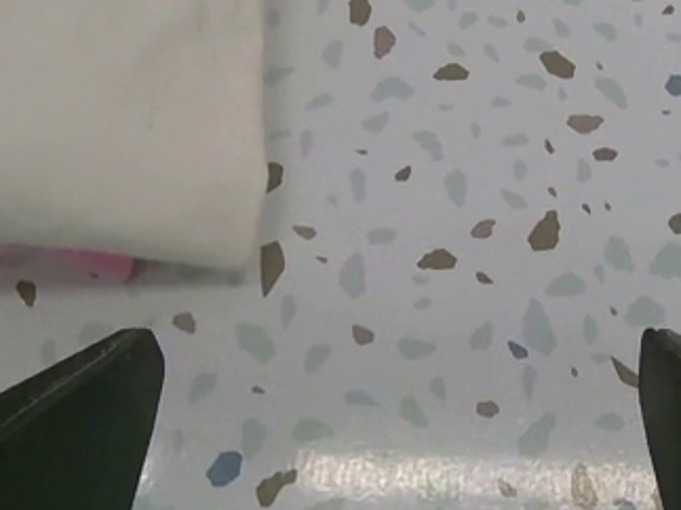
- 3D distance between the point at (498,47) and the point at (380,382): 19.7 cm
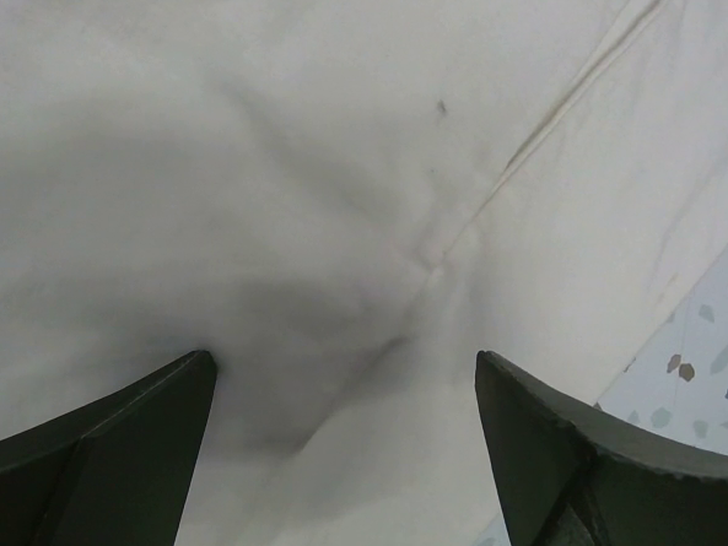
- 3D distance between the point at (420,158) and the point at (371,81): 2.9 cm
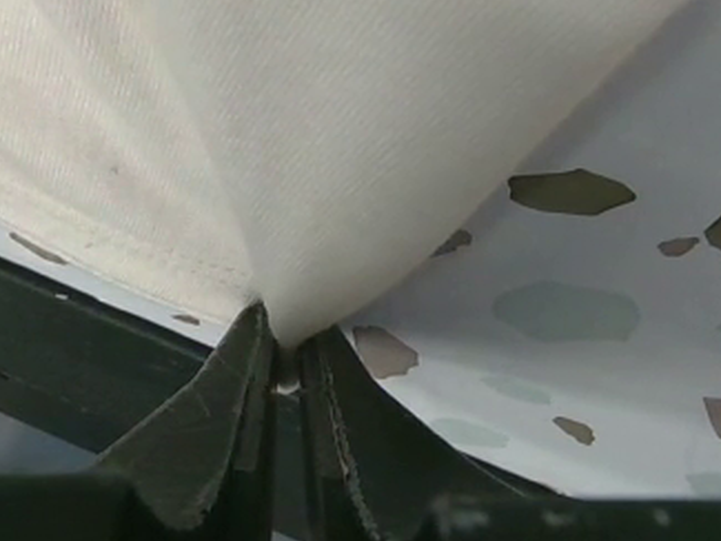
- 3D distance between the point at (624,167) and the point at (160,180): 6.2 cm
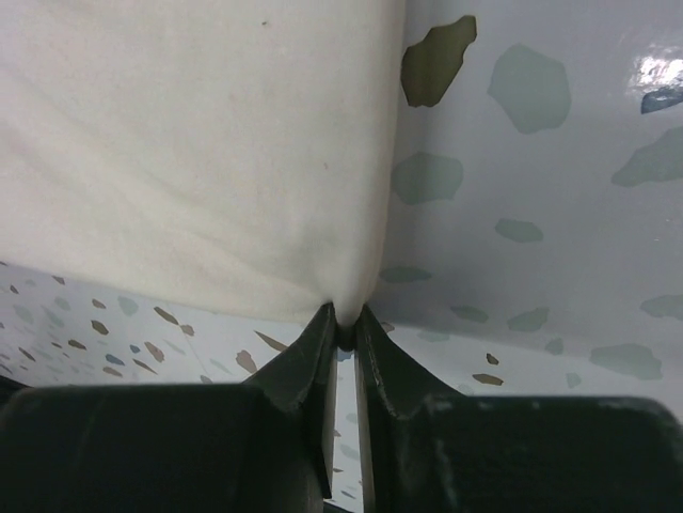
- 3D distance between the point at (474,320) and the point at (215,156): 9.3 cm
